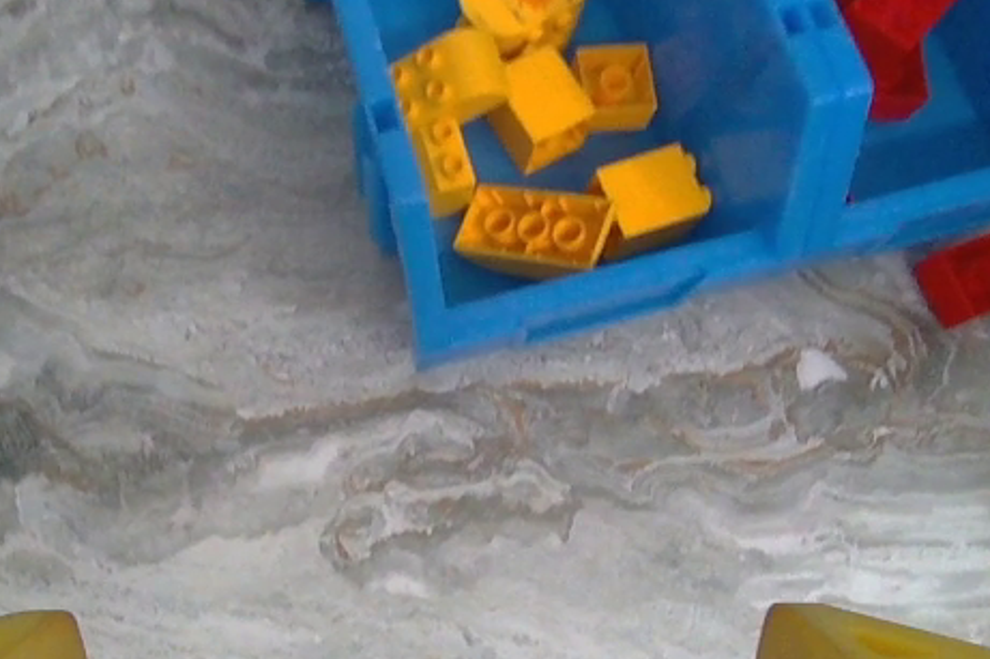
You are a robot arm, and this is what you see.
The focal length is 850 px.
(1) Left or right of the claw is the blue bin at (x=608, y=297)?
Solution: Right
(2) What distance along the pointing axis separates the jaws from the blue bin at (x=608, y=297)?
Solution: 22.3 cm
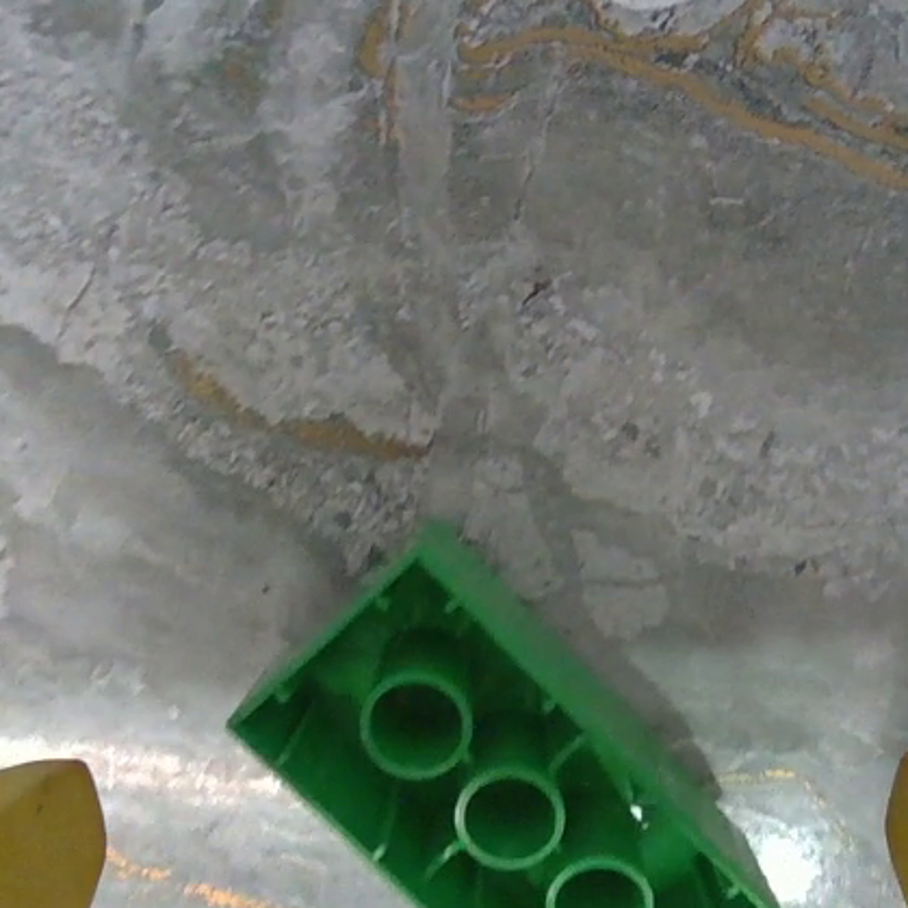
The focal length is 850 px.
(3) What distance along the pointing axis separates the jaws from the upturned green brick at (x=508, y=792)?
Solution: 0.9 cm
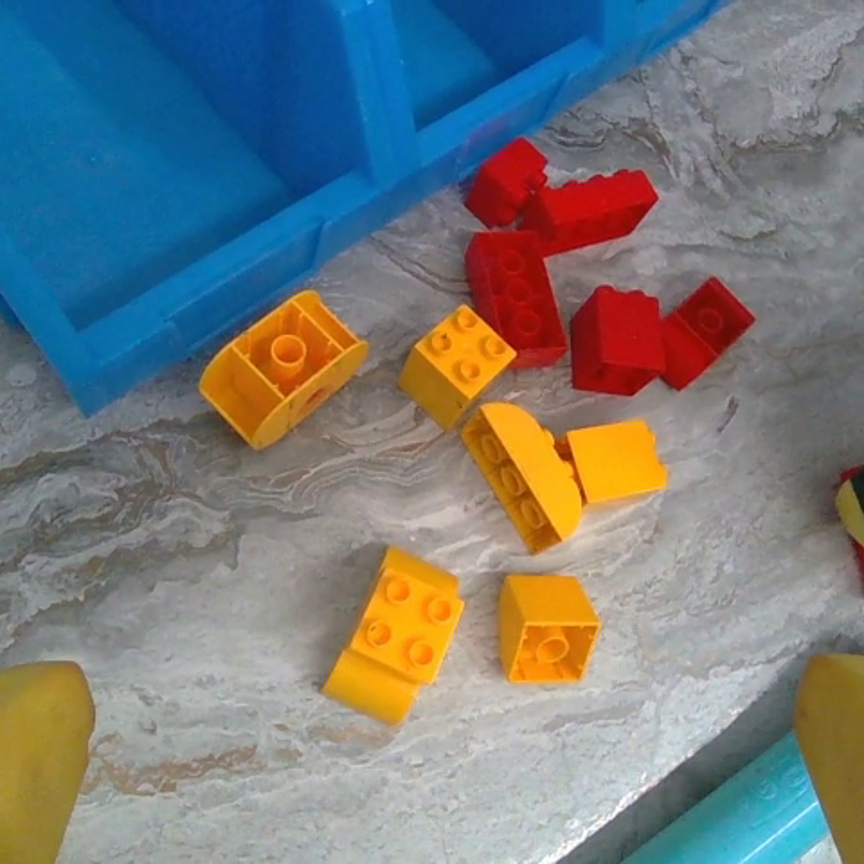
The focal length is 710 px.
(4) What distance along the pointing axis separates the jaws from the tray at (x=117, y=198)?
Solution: 26.1 cm
